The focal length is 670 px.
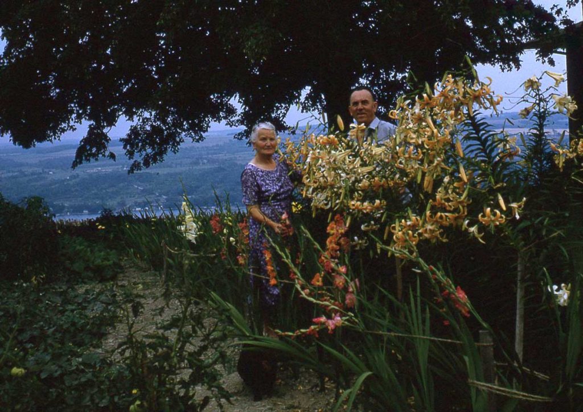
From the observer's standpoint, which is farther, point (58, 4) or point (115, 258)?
point (58, 4)

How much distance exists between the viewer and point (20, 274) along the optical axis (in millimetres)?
8539

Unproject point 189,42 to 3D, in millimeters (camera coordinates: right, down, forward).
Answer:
(-1972, -3165, 13031)

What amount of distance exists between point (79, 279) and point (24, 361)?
4847mm

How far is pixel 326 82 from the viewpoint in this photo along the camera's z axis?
1293 centimetres

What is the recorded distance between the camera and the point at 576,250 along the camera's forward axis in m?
3.43

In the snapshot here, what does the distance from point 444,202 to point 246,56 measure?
338 inches

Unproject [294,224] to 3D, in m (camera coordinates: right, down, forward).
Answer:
(0.02, 0.13, 4.83)

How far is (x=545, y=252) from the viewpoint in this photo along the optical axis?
123 inches

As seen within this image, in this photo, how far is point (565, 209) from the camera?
3.72 m

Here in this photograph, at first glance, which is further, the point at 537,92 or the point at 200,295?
the point at 200,295

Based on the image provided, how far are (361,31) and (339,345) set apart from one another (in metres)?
9.38

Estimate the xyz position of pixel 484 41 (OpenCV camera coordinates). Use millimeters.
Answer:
(3652, -3124, 12727)

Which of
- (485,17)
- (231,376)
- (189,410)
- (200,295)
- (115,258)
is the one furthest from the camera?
(485,17)

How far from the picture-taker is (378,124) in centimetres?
487

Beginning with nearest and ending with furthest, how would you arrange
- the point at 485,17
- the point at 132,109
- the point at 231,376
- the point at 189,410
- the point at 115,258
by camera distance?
the point at 189,410 → the point at 231,376 → the point at 115,258 → the point at 485,17 → the point at 132,109

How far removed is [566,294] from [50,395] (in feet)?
8.49

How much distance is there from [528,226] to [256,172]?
1987 millimetres

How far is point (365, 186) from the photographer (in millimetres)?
3367

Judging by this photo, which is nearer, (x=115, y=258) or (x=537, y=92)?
(x=537, y=92)

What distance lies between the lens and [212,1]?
37.3ft

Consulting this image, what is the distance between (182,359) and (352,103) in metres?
2.43

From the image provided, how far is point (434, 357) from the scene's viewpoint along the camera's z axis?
11.0 ft
